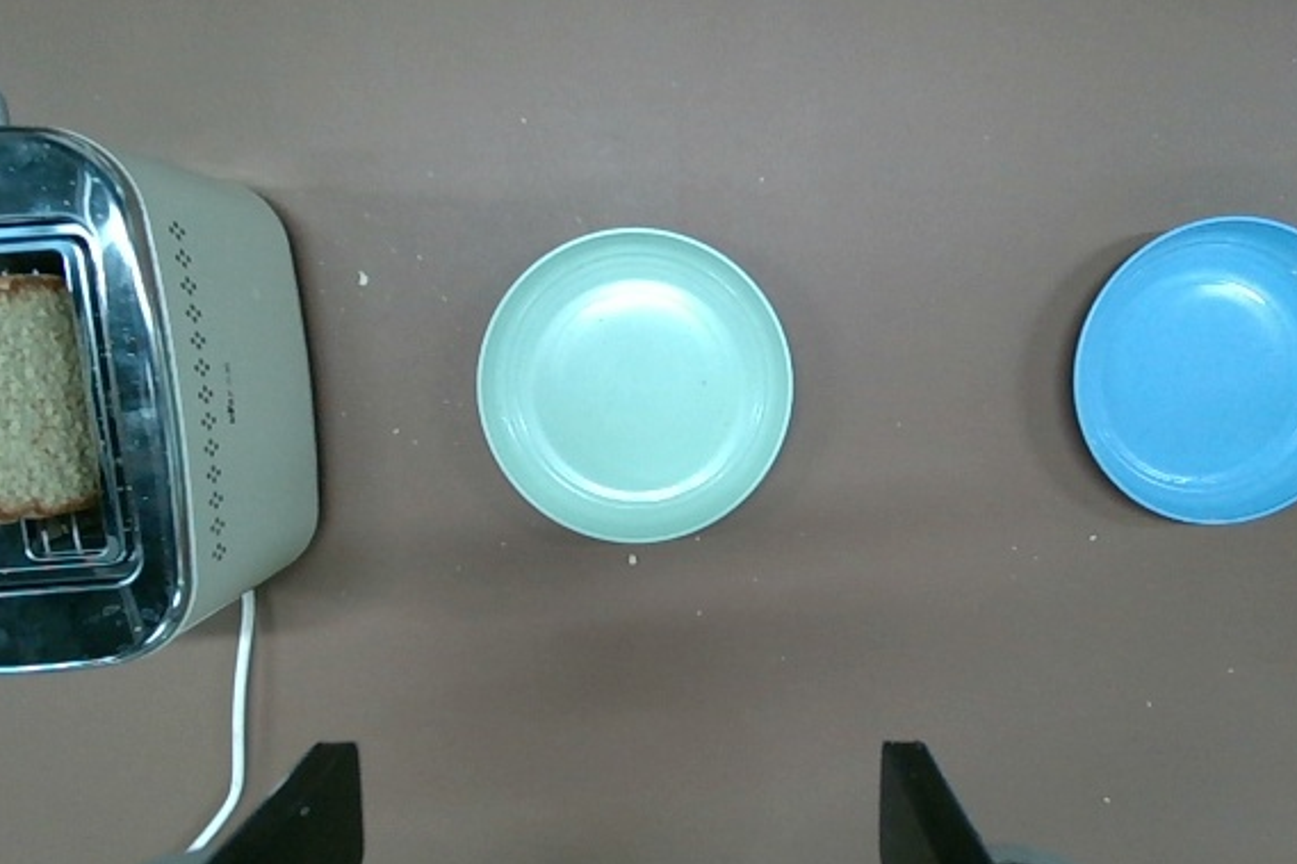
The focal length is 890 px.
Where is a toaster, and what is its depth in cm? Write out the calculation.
Location: (174, 258)
Endpoints: (131, 156), (131, 657)
Span in the image = 657 − 156 = 501 px
True span ≈ 23.3 cm
Depth = focal length × true span ÷ span in the image = 890 × 23.3 ÷ 501 = 41.4 cm
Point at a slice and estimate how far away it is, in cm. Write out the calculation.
Location: (21, 450)
Endpoints: (21, 276), (21, 518)
Span in the image = 518 − 276 = 242 px
True span ≈ 10.5 cm
Depth = focal length × true span ÷ span in the image = 890 × 10.5 ÷ 242 = 38.6 cm
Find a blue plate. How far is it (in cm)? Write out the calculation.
Location: (1227, 347)
Endpoints: (1226, 217), (1226, 523)
Span in the image = 523 − 217 = 306 px
True span ≈ 19.6 cm
Depth = focal length × true span ÷ span in the image = 890 × 19.6 ÷ 306 = 57.0 cm
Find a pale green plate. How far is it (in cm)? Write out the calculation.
Location: (634, 354)
Endpoints: (479, 385), (792, 385)
Span in the image = 792 − 479 = 313 px
True span ≈ 19.7 cm
Depth = focal length × true span ÷ span in the image = 890 × 19.7 ÷ 313 = 56.0 cm
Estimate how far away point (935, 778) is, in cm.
13.3
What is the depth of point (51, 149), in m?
0.380
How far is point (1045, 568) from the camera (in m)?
0.597
